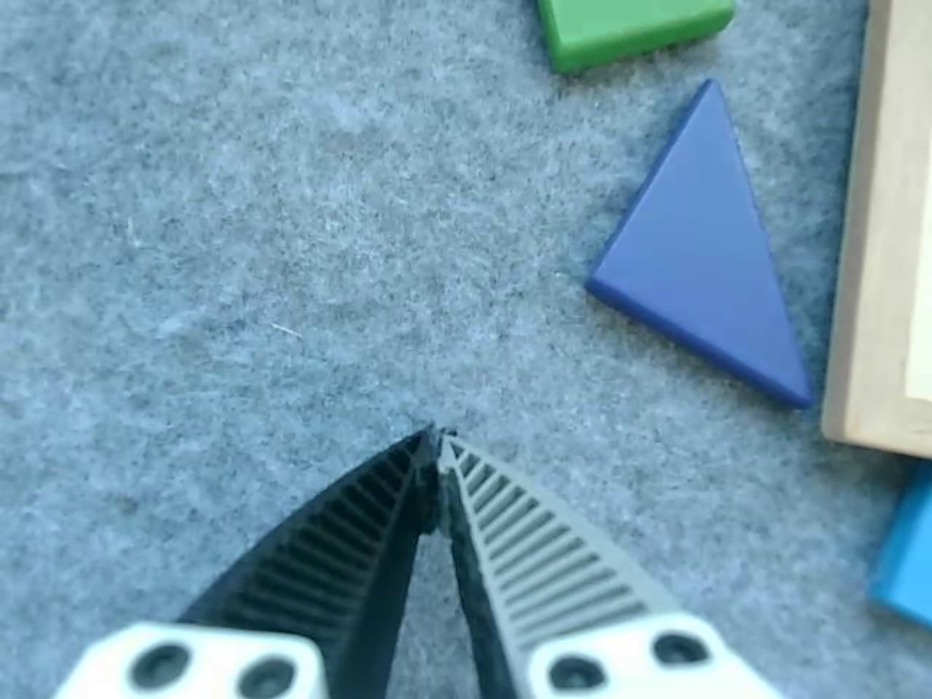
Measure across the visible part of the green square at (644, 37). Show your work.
Physical span ≈ 3.2 cm
Opposite edges: (545, 37), (708, 37)
Span in the image = 708 − 545 = 163 px
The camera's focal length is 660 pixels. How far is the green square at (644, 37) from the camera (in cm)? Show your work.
Depth = focal length × physical span / span in the image = 660 × 3.2 / 163 = 13.0 cm
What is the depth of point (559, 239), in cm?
13.2
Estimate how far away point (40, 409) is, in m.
0.136
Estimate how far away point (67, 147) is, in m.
0.139
